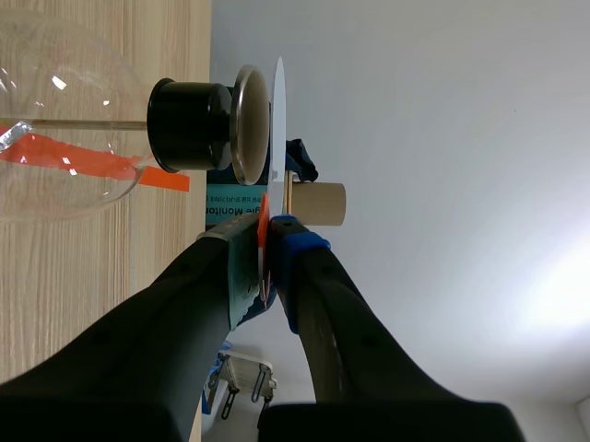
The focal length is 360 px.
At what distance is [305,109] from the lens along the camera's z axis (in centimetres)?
104.6

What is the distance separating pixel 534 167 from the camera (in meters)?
1.08

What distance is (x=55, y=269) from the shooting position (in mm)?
243

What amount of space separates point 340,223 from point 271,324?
138.8 cm

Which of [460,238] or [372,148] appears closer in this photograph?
[372,148]

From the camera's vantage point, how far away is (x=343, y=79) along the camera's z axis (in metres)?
0.98

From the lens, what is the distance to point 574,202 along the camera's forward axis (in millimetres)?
1135

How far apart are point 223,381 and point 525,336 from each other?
1751mm

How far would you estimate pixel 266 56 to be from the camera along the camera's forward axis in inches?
37.90

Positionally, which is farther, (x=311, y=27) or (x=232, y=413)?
(x=232, y=413)

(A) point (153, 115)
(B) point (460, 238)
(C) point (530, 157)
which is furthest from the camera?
(B) point (460, 238)

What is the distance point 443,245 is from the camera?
1.34 m

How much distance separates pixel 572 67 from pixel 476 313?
1.09 meters

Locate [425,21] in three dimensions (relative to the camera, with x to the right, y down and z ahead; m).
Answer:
(0.306, -0.487, 0.878)

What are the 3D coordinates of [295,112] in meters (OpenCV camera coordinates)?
(-0.016, -0.312, 1.058)

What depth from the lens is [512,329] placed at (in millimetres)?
1664

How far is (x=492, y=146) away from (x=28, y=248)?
3.741 ft

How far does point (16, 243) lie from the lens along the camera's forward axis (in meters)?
0.21

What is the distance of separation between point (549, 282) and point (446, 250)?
448mm

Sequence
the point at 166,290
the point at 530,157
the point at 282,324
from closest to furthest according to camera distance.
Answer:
the point at 166,290 → the point at 530,157 → the point at 282,324

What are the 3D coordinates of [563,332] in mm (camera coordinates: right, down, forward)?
(1202, 522, 1627)

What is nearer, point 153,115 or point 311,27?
point 153,115

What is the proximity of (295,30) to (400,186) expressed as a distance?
22.69 inches
